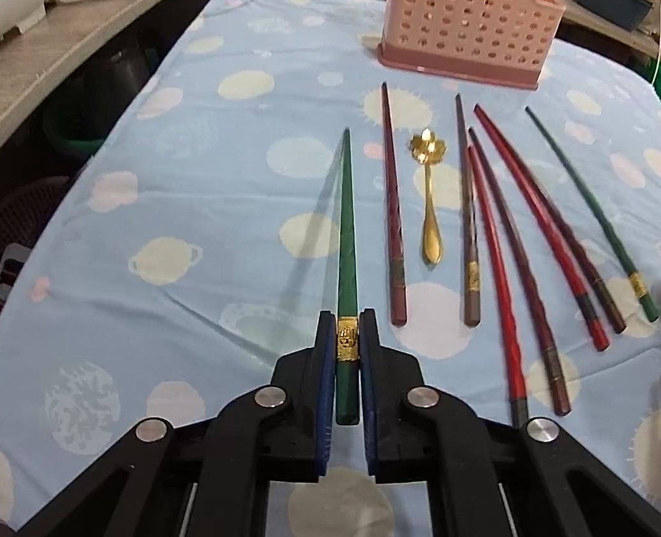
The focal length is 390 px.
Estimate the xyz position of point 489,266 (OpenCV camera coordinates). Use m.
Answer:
(0.099, 0.001, 0.228)

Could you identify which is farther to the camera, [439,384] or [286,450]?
[439,384]

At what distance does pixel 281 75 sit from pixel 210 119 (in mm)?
91

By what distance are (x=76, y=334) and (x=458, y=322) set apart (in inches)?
8.47

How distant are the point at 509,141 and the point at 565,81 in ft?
0.684

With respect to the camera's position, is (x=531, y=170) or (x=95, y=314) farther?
(x=531, y=170)

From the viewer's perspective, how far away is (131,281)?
20.6 cm

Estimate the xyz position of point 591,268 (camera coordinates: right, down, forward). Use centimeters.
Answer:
(17.8, 0.5, 22.4)

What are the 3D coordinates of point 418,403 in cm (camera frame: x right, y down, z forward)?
(1.7, 2.7, 7.2)

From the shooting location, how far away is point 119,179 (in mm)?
249

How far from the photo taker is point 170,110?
296 mm

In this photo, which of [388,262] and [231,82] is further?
[231,82]

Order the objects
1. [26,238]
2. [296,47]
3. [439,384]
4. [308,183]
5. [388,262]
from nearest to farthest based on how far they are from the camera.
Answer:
[439,384], [388,262], [308,183], [296,47], [26,238]

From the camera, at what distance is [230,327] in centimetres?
19.6

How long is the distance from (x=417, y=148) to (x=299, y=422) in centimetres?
24.9

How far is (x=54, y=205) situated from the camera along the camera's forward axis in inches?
18.57

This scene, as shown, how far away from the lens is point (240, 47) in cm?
36.4

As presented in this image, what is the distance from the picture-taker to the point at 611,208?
0.864ft

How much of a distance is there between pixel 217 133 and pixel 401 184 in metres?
0.147

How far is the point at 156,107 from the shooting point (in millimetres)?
299

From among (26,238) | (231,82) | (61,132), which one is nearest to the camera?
(231,82)

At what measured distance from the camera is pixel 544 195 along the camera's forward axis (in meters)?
0.262

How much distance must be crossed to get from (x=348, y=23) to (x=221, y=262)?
371mm
